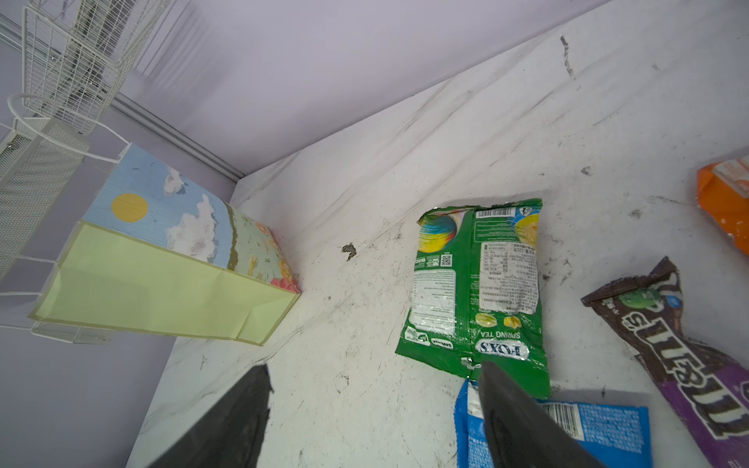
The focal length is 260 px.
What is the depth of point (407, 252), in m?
0.347
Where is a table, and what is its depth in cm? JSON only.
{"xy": [365, 202], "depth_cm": 43.6}
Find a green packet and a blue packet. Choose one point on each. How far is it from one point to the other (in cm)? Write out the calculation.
Green packet: at (473, 284), depth: about 24.9 cm
Blue packet: at (600, 429), depth: about 17.5 cm
Gap in the image plane: about 9.4 cm
Depth gap = 24.9 - 17.5 = 7.4 cm
Straight-line distance = sqrt(gap in the image plane^2 + depth gap^2) = sqrt(9.4^2 + 7.4^2) = 12.0 cm
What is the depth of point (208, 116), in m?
0.660
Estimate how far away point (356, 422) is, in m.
0.295
